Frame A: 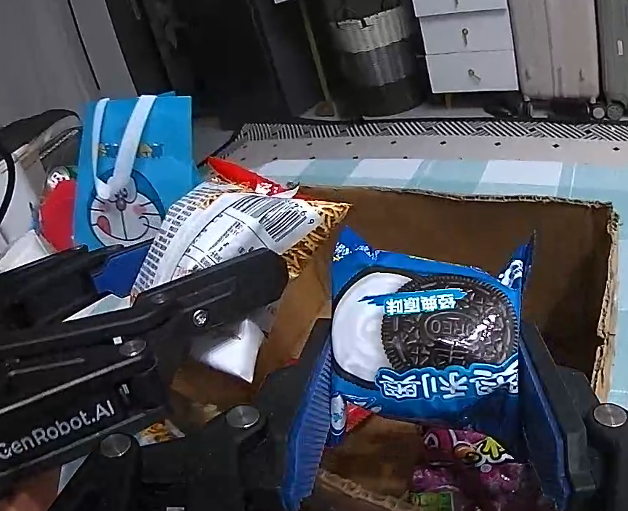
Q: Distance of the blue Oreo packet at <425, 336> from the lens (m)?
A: 0.1 meters
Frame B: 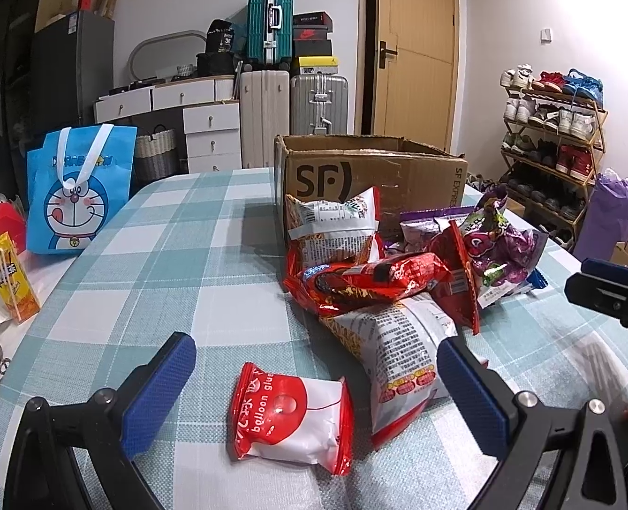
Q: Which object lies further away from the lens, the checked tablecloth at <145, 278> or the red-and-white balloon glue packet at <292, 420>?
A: the checked tablecloth
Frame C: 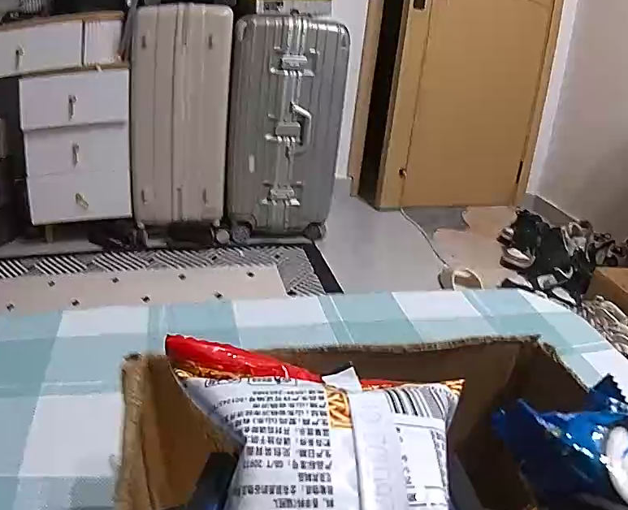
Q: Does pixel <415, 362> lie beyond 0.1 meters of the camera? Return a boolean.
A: true
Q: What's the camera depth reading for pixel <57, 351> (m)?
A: 0.4 meters
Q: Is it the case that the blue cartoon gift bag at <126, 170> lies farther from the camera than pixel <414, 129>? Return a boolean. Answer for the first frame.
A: false
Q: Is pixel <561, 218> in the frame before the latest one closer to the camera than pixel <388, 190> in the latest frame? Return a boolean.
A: true
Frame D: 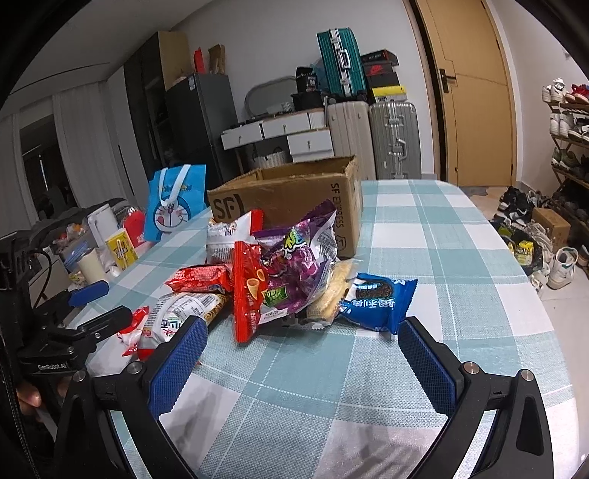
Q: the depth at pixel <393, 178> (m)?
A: 1.6 meters
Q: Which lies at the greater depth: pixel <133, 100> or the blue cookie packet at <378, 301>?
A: pixel <133, 100>
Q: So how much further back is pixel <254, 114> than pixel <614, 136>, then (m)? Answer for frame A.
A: 1.1 meters
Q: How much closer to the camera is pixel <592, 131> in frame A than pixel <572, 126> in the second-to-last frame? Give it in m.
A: 1.1 meters
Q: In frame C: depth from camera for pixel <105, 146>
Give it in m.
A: 1.5 meters
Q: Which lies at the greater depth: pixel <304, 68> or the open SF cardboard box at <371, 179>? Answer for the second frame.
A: pixel <304, 68>
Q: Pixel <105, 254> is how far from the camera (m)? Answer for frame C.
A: 1.5 meters
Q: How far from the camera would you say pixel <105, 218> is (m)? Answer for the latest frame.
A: 0.8 meters
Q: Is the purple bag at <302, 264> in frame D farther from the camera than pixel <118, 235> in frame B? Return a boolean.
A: false
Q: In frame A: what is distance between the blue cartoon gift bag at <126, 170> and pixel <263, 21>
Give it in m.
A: 1.7 meters
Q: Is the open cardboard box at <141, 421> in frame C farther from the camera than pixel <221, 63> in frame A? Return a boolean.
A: false
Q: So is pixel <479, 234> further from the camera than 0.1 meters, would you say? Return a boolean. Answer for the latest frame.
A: true
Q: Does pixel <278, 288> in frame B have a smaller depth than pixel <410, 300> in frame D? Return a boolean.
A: false
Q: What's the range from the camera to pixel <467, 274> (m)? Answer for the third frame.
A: 1.5 meters
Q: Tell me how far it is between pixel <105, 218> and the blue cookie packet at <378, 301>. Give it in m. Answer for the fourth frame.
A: 1.1 meters
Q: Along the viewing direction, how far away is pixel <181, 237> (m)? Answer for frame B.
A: 0.3 meters
